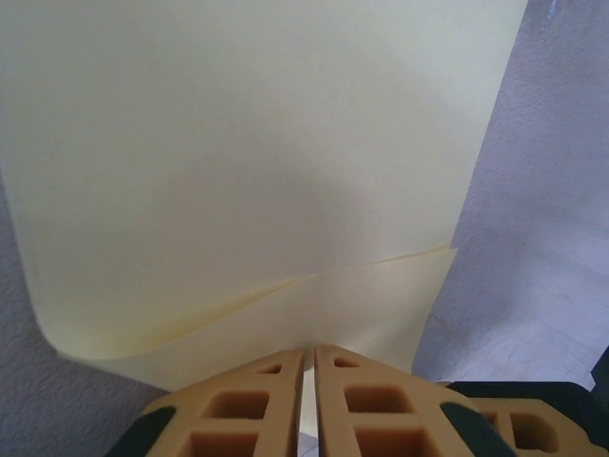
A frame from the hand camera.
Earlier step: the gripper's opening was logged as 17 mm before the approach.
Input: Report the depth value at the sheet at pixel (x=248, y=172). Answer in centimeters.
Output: ~6.4 centimetres
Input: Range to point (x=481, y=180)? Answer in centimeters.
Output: ~10.7 centimetres
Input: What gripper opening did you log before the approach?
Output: The logged gripper opening was 17 mm.
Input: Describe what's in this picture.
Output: Two orange gripper fingers reach in from the bottom edge towards pale cream-yellow paper with a folded or overlapping lower part, set against a textured greyish-purple surface.
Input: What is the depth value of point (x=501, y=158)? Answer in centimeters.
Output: ~10.9 centimetres
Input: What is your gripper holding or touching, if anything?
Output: The gripper's orange fingers are right by the lower part of the pale yellow paper, but it's not clear from this view whether they are gripping it.
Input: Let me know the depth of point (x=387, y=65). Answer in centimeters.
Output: ~7.1 centimetres
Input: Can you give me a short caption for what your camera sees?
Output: Pale yellow paper in front of an orange gripper, against a greyish-purple surface.
